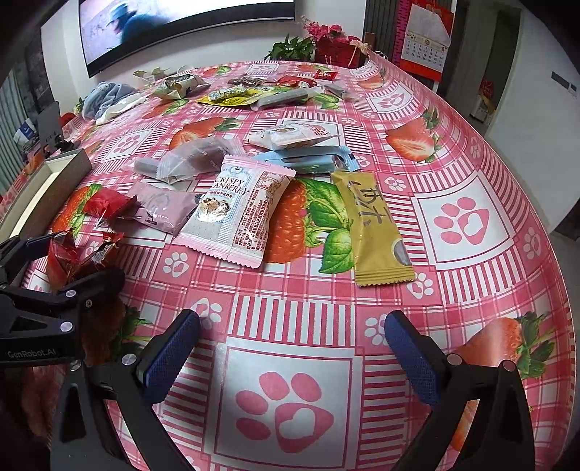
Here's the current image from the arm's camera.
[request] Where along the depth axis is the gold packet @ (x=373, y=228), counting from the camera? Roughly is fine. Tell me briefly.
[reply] 13 centimetres from the camera.
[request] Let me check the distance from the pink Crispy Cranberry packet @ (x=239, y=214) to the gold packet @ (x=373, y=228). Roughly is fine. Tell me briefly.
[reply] Roughly 8 centimetres.
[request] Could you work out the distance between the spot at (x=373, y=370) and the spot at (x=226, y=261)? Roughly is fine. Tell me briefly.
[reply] Approximately 11 centimetres.
